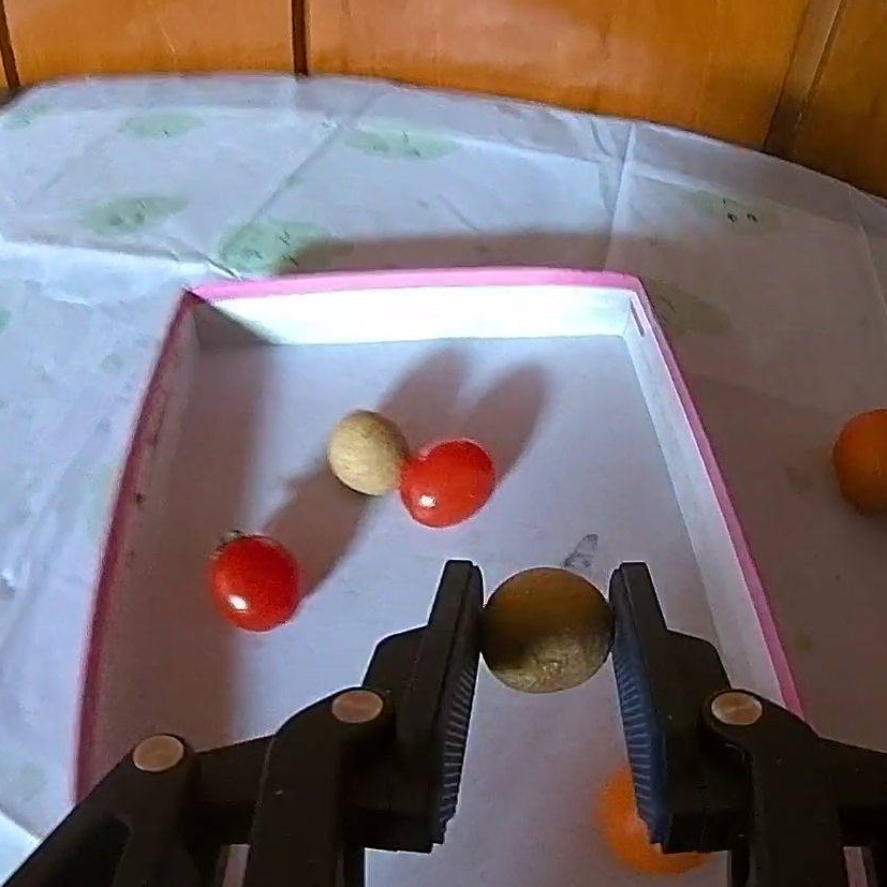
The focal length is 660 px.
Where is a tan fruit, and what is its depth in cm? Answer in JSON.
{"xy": [367, 451], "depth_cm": 20.0}
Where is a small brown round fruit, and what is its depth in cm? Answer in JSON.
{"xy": [547, 627], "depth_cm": 11.0}
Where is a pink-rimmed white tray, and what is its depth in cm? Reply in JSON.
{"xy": [660, 366], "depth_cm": 24.0}
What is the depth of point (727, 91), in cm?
42.9
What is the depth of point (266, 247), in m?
0.29
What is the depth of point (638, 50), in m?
0.42
